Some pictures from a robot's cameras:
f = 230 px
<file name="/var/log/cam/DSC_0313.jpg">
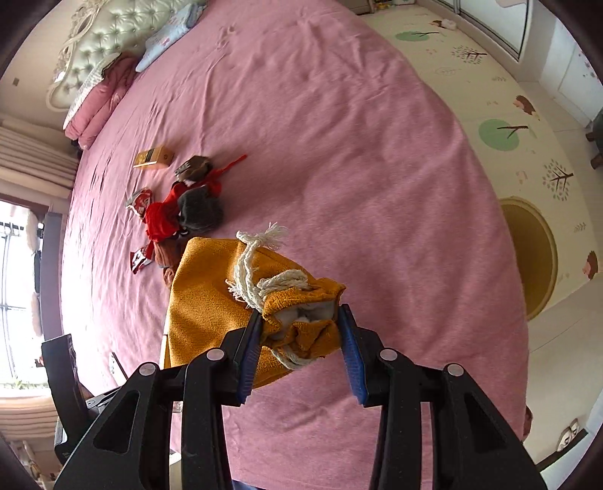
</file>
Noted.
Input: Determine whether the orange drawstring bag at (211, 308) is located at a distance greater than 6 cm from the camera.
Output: Yes
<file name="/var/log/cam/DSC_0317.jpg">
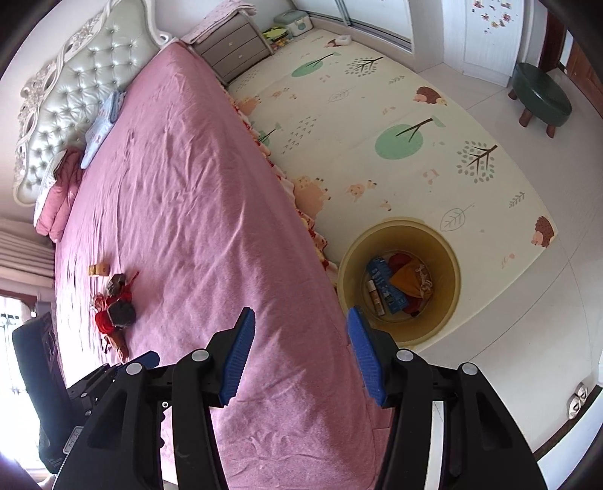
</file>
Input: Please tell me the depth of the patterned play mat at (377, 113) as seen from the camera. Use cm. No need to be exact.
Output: It's roughly 83 cm from the lens.
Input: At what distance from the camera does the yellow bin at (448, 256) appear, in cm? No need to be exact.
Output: It's 44 cm away.
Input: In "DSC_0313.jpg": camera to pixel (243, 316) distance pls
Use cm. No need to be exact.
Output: 14 cm, roughly.
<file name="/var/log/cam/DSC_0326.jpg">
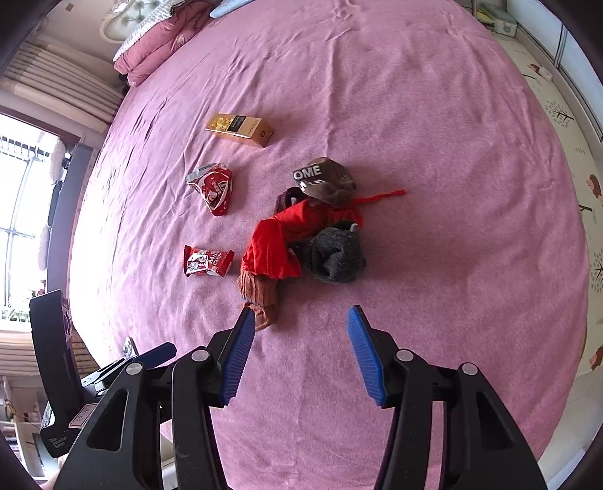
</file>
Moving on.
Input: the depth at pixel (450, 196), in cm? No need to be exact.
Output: Roughly 21 cm.
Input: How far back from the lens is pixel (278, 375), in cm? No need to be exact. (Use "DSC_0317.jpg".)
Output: About 26 cm from the camera.
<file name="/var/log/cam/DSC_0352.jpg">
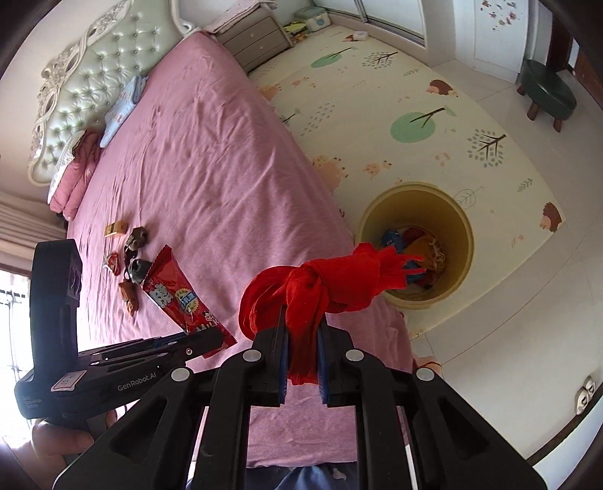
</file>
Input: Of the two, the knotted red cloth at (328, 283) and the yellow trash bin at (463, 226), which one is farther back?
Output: Farther: the yellow trash bin
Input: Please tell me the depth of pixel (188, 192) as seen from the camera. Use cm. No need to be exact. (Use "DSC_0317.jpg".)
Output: Close to 39 cm.
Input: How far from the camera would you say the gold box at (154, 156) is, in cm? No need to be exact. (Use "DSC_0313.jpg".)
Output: About 38 cm.
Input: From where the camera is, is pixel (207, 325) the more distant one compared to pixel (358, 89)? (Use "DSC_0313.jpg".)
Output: No
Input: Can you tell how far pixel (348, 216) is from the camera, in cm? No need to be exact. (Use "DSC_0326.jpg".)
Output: Pixel (348, 216) sits about 23 cm away.
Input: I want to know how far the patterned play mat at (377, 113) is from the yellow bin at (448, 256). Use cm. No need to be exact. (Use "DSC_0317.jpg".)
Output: I get 73 cm.
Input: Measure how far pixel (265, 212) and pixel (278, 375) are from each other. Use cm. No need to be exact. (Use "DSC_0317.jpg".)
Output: It's about 26 cm.
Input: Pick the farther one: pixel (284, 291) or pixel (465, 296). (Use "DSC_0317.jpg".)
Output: I think pixel (465, 296).
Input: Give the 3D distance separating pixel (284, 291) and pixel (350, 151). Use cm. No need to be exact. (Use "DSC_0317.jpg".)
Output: They're about 74 cm apart.
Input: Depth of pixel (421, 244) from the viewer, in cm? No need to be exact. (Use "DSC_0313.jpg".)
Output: Roughly 21 cm from the viewpoint.
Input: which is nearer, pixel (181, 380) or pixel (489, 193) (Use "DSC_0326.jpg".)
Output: Pixel (181, 380) is closer to the camera.
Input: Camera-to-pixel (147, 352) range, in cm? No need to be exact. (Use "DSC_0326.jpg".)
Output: Its depth is about 19 cm.
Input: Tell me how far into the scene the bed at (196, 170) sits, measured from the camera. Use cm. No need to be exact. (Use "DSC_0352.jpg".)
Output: It's about 42 cm away.
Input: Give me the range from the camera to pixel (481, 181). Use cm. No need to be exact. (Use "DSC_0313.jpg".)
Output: 19 cm.
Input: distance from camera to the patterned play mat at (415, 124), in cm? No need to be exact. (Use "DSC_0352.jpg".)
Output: Close to 77 cm.
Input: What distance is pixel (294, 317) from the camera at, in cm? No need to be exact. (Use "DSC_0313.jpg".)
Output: 11 cm from the camera.
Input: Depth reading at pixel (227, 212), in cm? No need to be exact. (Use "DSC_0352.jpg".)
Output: 36 cm from the camera.
